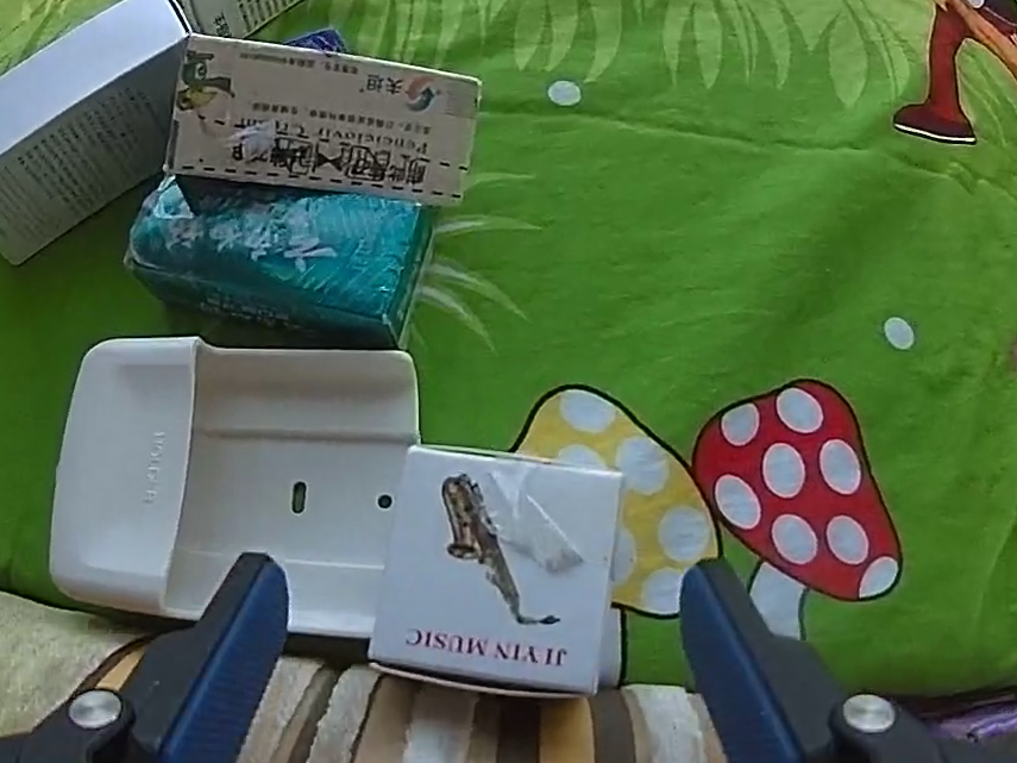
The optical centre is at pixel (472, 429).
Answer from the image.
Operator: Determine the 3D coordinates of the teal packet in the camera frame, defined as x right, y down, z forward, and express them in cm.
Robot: (-4.7, -2.4, 16.1)
